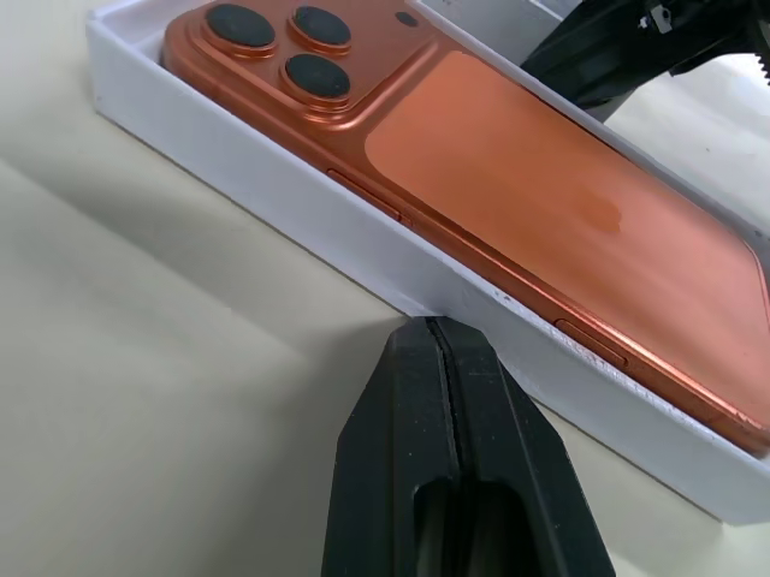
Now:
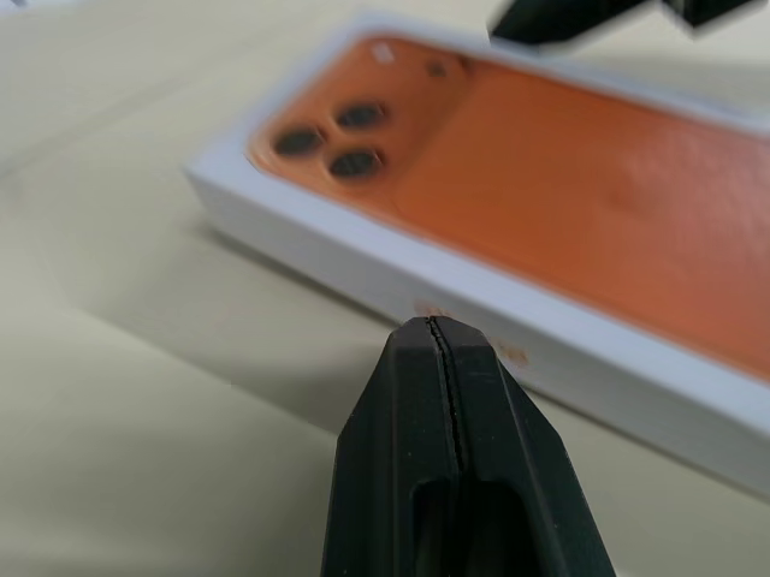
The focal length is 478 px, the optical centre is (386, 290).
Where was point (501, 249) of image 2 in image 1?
moved
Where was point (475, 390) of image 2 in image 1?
on the gripper
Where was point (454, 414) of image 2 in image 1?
on the gripper
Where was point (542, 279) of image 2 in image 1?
moved
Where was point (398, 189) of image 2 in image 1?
moved
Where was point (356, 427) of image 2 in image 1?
on the gripper
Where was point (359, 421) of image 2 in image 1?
on the gripper
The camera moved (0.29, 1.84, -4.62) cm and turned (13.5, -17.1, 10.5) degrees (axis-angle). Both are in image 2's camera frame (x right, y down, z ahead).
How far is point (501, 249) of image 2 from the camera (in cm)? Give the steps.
Same point in image 1: it moved, so can't triangulate
Depth ≈ 10.5 cm
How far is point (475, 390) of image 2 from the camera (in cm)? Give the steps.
Same point in image 1: it moves with the camera, so can't triangulate
Depth ≈ 6.6 cm
